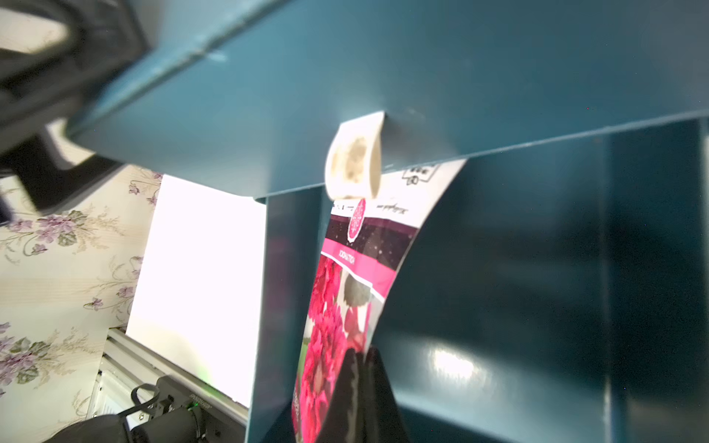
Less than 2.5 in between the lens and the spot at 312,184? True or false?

false

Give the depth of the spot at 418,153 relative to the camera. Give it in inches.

3.3 in

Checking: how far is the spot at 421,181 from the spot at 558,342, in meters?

0.125 m

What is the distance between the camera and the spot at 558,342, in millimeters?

138 mm

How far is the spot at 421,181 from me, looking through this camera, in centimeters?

9.5 cm

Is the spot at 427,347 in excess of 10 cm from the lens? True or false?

true

